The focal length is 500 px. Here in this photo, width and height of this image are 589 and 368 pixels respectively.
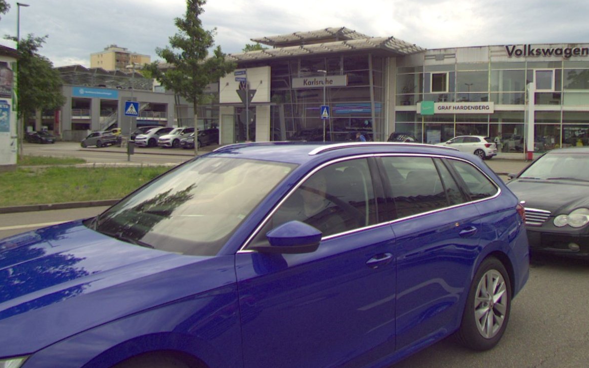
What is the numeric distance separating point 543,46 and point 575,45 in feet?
6.10

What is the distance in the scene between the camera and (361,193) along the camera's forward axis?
4.35 metres

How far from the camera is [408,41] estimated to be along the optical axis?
32.3m

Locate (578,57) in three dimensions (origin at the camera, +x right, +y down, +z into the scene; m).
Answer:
(18.10, -7.77, 31.74)

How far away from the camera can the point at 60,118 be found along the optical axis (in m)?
64.5

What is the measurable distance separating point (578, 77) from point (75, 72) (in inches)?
2352

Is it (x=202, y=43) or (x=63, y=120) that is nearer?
(x=202, y=43)

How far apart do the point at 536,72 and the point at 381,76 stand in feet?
33.7

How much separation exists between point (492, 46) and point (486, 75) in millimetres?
4041

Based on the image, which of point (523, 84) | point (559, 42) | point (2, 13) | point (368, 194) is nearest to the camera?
point (368, 194)

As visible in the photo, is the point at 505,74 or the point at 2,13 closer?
the point at 2,13

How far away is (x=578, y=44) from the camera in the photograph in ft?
104

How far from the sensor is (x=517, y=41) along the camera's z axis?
3236 centimetres

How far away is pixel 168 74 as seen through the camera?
15.4 meters

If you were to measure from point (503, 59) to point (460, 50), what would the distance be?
8.93 feet

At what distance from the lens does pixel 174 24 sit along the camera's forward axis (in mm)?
16255

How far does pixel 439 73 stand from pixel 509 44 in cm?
653

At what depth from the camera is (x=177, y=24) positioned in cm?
1639

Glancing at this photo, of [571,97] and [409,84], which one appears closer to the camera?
[571,97]

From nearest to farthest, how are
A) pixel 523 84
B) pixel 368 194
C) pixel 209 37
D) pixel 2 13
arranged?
pixel 368 194, pixel 209 37, pixel 2 13, pixel 523 84

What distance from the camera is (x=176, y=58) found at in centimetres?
1639

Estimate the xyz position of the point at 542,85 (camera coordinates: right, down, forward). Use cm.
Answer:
(1805, -688, 3639)

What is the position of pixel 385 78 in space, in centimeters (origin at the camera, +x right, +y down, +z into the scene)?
(674, -755, 3682)
